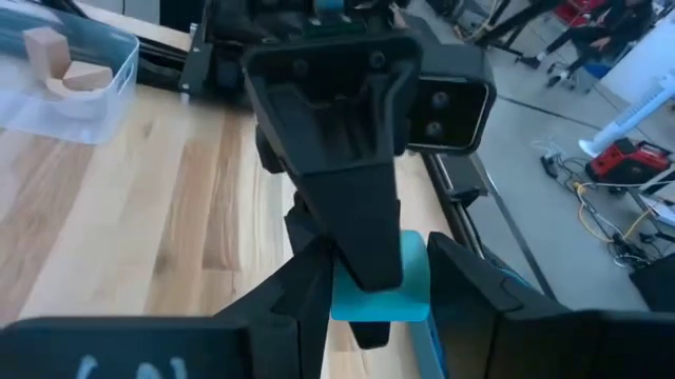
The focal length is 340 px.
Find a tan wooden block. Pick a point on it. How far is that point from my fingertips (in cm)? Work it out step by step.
Where the fingertips would meet: pixel (376, 248), depth: about 10.9 cm
Tan wooden block: pixel (47, 51), depth: about 42.0 cm
Ahead = object depth - fingertip depth = 42.0 - 10.9 = 31.1 cm
Right of the fingertips: about -37.9 cm
Down from the fingertips: about -19.3 cm
Distance = sqrt(ahead^2 + right^2 + down^2) = sqrt(31.1^2 + (-37.9)^2 + (-19.3)^2) = 52.7 cm
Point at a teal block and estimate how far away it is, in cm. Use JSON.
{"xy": [399, 304], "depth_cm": 9.9}
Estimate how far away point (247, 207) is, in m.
0.430
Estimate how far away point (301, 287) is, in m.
0.071
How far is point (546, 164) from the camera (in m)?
3.024
